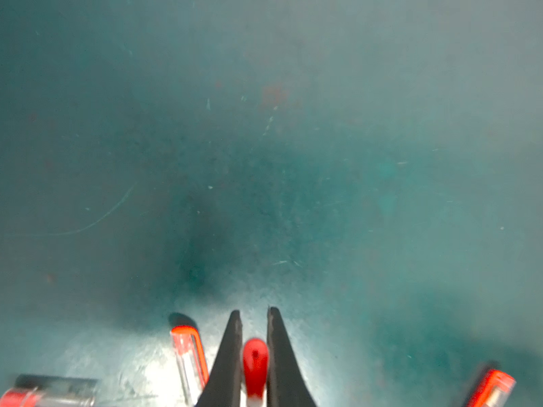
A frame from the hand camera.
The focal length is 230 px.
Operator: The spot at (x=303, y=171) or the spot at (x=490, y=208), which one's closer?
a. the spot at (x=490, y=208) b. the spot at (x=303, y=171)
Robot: b.
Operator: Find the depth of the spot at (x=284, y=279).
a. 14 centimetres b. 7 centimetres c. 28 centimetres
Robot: a.
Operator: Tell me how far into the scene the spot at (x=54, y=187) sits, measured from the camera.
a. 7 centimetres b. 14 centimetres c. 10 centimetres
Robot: c.
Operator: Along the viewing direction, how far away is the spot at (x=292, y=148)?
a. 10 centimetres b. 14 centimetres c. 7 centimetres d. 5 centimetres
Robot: b.
